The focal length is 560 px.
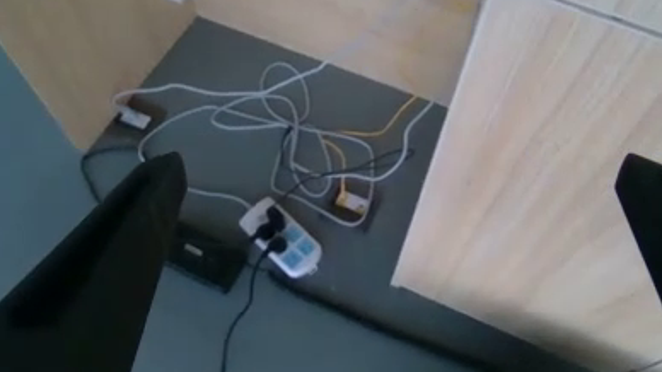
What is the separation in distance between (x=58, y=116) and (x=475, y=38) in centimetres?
82.2

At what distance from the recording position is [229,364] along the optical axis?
96.3 cm

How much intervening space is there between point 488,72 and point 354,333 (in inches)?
24.35

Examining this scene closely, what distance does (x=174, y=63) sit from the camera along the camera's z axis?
4.013 feet

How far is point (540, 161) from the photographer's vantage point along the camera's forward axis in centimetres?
56.3

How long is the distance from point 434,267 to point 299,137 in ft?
1.41

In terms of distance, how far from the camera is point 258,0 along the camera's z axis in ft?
3.85

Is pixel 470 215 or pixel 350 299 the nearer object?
pixel 470 215

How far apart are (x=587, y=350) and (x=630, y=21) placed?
65.0 centimetres

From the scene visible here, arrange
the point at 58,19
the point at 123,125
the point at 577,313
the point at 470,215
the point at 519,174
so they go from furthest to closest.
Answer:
the point at 123,125 > the point at 58,19 > the point at 577,313 > the point at 470,215 > the point at 519,174

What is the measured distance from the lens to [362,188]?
3.614 feet

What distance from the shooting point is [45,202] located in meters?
1.09

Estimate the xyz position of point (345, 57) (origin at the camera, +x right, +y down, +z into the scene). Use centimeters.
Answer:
(3.3, -27.1, 119.6)

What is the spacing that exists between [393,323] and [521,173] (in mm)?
489

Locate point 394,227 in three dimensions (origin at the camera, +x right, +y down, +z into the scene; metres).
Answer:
(0.124, 0.080, 1.077)

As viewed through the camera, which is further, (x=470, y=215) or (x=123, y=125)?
(x=123, y=125)

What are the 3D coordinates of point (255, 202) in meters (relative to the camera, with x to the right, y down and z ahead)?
(-0.142, 0.031, 1.088)

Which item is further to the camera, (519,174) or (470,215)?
(470,215)

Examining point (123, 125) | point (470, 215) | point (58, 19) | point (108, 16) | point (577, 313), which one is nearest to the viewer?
point (470, 215)

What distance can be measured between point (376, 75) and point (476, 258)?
54.9 cm

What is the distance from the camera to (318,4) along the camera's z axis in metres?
1.11

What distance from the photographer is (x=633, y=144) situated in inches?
19.35

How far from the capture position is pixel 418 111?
3.901 feet
